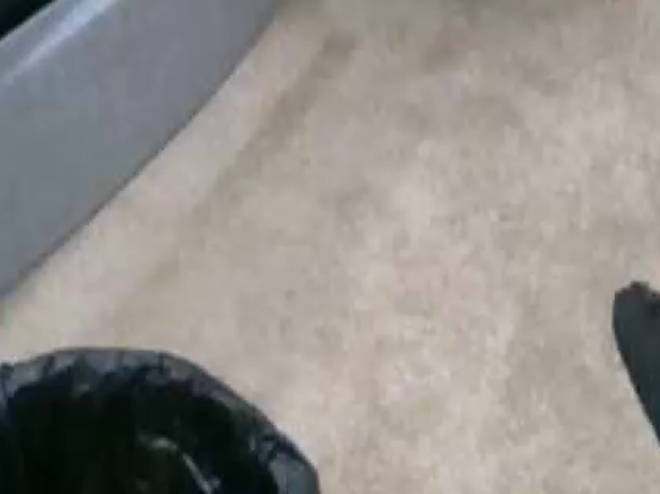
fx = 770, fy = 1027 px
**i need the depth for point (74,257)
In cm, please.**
Roughly 83.1 cm.

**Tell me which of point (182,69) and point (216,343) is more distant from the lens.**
I think point (182,69).

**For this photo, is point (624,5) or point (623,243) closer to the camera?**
Point (623,243) sits closer.

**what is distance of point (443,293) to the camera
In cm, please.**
Somewhere near 78.1 cm.

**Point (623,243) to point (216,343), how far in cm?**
~41.8 cm

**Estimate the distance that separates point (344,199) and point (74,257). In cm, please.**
They're about 30.7 cm apart.

